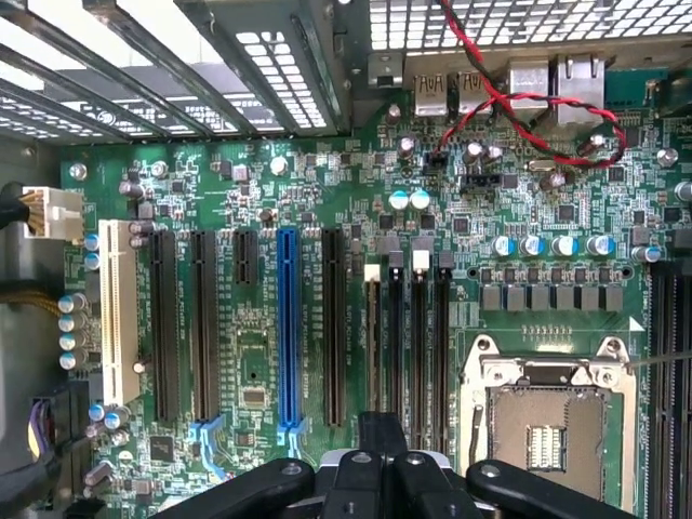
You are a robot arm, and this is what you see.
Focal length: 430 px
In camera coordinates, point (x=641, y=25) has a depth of 14.0 centimetres.
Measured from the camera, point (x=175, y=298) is 20.5 centimetres away.
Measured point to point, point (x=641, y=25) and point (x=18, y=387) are 28.9 centimetres apart.
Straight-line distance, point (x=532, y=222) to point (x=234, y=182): 13.9 centimetres.
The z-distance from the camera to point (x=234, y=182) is 20.2 centimetres.
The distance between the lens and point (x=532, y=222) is 19.0 centimetres.
